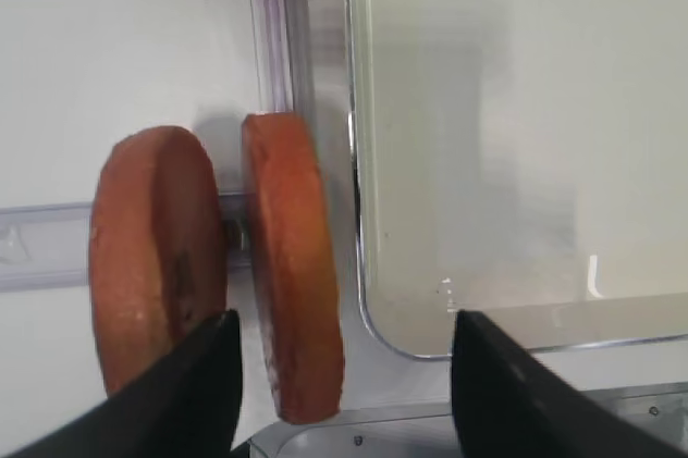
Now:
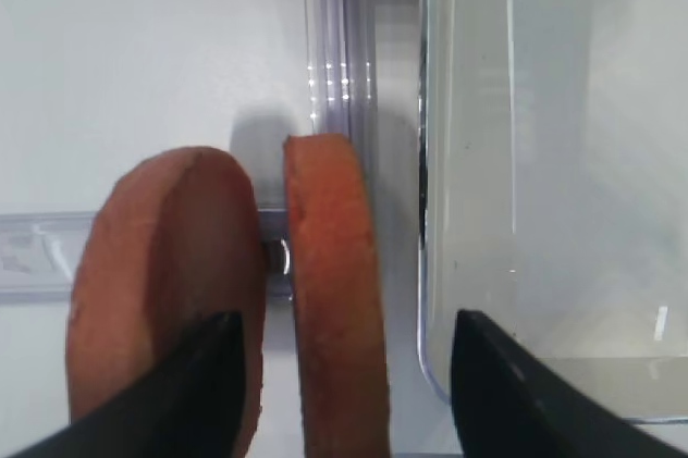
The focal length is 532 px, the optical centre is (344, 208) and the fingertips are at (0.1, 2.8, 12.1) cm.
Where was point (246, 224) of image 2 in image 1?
[210, 201]
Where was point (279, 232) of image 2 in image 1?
[235, 212]
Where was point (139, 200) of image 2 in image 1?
[137, 154]
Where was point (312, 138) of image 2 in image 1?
[269, 115]
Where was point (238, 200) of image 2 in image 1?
[205, 176]
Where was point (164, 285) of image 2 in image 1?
[162, 214]
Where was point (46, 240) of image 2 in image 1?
[21, 232]
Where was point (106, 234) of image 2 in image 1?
[114, 177]
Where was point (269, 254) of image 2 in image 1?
[228, 231]
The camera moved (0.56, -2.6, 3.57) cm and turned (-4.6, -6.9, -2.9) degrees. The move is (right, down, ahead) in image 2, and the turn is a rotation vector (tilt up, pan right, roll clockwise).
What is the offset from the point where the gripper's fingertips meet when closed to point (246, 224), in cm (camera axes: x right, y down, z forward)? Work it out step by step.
In image 1: (210, 201)
Lens distortion: small
Corrected for the turn = (210, 201) rotated by (4.6, 6.9, 2.9) degrees = (278, 154)
Shift in y = 154 - 224 = -70 px
Pixels from centre = 154 - 208 = -54 px
Depth = (focal length * move down - pixels from centre * move ahead) / shift = (532 * (-2.6) - (-54) * 3.57) / (-70) = (-1383.2 - (-192.78)) / (-70) = -1190.42 / (-70) = 17.0 cm
Right of the camera = (x - centre x) * depth / focal length = (246 - 344) * 17.0 / 532 = -3.1 cm
Down from the camera = (y - centre y) * depth / focal length = (224 - 208) * 17.0 / 532 = 0.5 cm
Offset = (right, down, depth) - fingertips = (-3.1, 0.5, 17.0) - (0.1, 2.8, 12.1) = (-3.2, -2.3, 4.9) cm
Would closing now pinch that exact spot? no
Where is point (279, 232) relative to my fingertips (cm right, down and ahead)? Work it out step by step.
In image 1: (235, 212)
Lens distortion: small
Corrected for the turn = (235, 212) rotated by (4.6, 6.9, 2.9) degrees = (301, 166)
Shift in y = 166 - 232 = -66 px
Pixels from centre = 166 - 208 = -42 px
Depth = (focal length * move down - pixels from centre * move ahead) / shift = (532 * (-2.6) - (-42) * 3.57) / (-66) = (-1383.2 - (-149.94)) / (-66) = -1233.26 / (-66) = 18.7 cm
Right of the camera = (x - centre x) * depth / focal length = (279 - 344) * 18.7 / 532 = -2.3 cm
Down from the camera = (y - centre y) * depth / focal length = (232 - 208) * 18.7 / 532 = 0.8 cm
Offset = (right, down, depth) - fingertips = (-2.3, 0.8, 18.7) - (0.1, 2.8, 12.1) = (-2.4, -2.0, 6.6) cm
Would closing now pinch that exact spot? no
